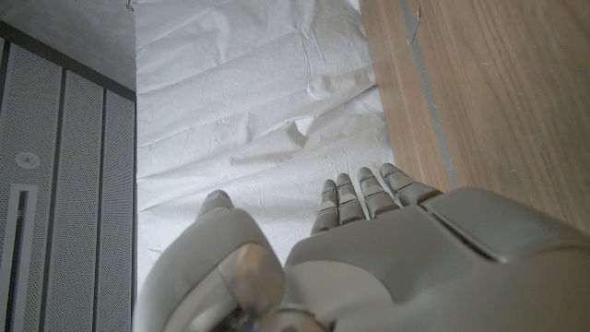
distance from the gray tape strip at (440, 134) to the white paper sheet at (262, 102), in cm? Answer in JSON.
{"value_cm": 52.9}

